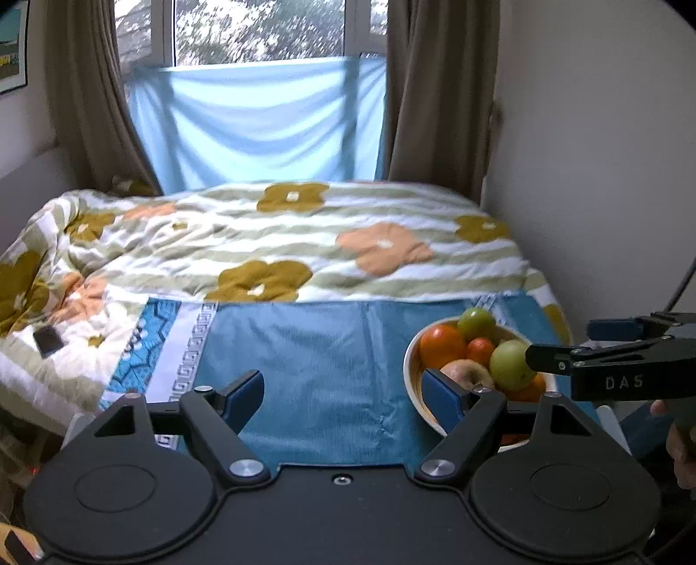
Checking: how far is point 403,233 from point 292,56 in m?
Roughly 1.049 meters

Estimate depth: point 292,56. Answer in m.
Roughly 1.198 meters

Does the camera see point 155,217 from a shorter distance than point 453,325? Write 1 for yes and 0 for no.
0

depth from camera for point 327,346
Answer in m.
Roughly 0.423 meters

